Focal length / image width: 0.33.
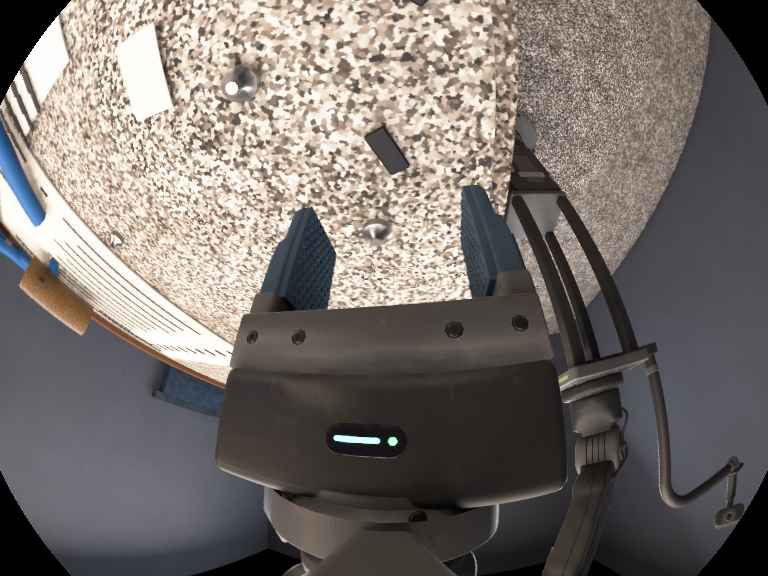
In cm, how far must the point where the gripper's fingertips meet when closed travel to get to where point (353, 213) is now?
11.5

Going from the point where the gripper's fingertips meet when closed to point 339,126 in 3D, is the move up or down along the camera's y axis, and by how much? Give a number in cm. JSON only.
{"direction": "up", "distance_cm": 8.4}

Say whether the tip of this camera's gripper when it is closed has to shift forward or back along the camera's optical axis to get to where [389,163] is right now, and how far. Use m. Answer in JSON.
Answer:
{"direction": "forward", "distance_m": 0.053}

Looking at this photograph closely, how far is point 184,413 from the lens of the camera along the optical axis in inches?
54.51

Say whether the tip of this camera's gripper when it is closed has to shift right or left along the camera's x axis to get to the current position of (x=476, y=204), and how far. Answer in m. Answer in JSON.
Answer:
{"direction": "right", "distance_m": 0.034}

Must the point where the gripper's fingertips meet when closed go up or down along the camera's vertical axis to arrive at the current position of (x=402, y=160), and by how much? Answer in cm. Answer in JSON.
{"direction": "up", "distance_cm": 6.3}

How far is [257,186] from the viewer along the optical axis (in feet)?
0.658

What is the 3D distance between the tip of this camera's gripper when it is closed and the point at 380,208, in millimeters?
106

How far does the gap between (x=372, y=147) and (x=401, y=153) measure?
2.2 centimetres

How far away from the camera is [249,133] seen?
0.512 feet

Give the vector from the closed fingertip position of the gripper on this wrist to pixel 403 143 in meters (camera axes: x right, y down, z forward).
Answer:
(0.011, -0.075, 0.043)

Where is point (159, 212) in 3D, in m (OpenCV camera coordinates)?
(-0.266, -0.090, 0.212)

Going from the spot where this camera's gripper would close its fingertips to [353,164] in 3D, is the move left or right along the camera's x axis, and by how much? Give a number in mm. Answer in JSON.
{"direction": "left", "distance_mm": 28}

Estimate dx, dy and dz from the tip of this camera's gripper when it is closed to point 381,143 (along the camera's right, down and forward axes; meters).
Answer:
(-0.006, -0.071, 0.038)

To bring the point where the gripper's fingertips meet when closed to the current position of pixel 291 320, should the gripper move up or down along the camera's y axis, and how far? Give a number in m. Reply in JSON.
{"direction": "down", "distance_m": 0.043}

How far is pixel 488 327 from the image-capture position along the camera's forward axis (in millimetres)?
61

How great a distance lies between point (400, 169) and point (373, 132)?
0.122ft

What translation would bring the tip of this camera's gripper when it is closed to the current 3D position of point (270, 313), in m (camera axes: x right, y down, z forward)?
(-0.041, 0.041, -0.050)

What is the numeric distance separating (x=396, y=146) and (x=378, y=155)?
0.015 meters

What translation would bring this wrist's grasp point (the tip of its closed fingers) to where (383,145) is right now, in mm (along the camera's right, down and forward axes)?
(-4, -70, 40)
